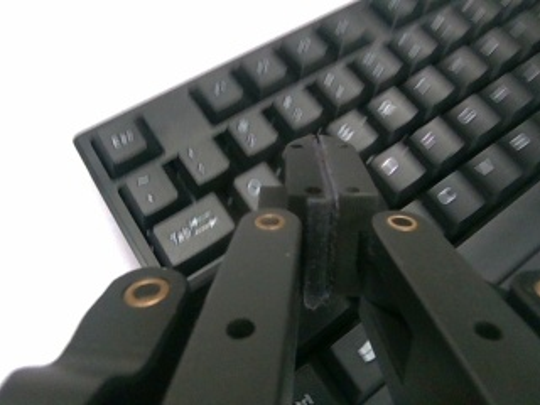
Q1. Camera directions only: what left/right, up/down and forward/back move takes the key at pixel 189,238 to the black keyboard at pixel 480,93?
A1. Right 0.102 meters, up 0.052 meters, forward 0.029 meters

Q2. Would the key be too wide to fit between fingers spread 0.039 meters apart?
A2. No

